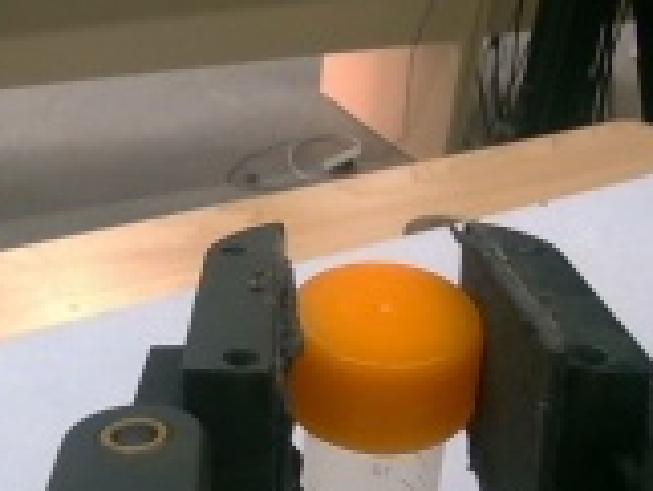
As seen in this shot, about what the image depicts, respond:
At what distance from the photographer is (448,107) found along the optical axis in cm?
194.8

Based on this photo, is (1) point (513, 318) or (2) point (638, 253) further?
(2) point (638, 253)

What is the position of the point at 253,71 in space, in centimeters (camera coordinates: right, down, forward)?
(-21.4, -50.1, 256.7)

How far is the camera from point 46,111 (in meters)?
2.208

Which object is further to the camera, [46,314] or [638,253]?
[638,253]

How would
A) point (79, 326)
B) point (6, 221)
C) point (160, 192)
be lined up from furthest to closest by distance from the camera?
point (160, 192) → point (6, 221) → point (79, 326)

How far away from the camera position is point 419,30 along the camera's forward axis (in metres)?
1.777

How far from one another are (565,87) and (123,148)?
40.26 inches

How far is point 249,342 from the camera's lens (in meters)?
0.083

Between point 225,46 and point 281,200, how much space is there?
114.7 centimetres

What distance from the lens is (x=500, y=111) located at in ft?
6.174

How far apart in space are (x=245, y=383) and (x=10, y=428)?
0.270 m

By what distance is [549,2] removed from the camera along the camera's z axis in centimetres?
153.2

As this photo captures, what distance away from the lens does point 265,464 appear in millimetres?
78

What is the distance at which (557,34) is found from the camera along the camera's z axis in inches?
60.11

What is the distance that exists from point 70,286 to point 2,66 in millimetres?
1138

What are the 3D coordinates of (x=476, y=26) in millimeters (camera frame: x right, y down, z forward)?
(299, -438, 1808)

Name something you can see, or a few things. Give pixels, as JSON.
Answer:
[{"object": "clear tube", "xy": [383, 391]}]
